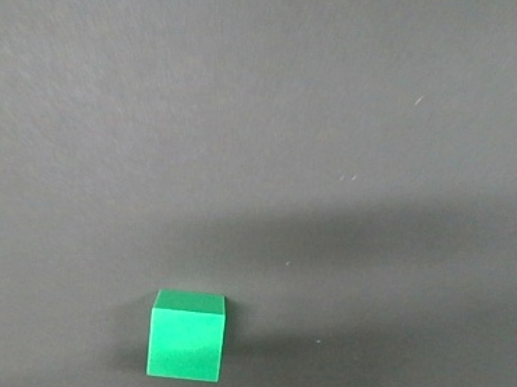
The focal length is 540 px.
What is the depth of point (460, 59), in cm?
26.4
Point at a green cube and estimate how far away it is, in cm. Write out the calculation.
Position in the image: (186, 319)
Edges: (182, 377), (190, 292)
Span in the image = √((190 − 182)² + (377 − 292)²) = 85 px
Physical span ≈ 4.3 cm
Depth = focal length × physical span / span in the image = 540 × 4.3 / 85 = 27.3 cm
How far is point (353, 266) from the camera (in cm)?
28.5
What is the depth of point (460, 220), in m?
0.280
